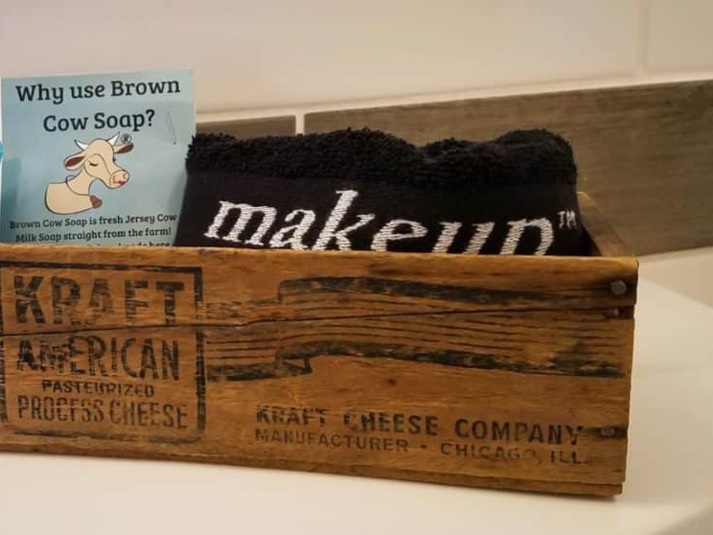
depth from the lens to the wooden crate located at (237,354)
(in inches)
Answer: around 20.2 in
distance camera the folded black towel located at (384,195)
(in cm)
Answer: around 52.2 cm
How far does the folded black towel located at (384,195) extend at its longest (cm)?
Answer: around 14.4 cm
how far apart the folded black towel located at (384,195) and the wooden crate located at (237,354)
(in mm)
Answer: around 80 mm
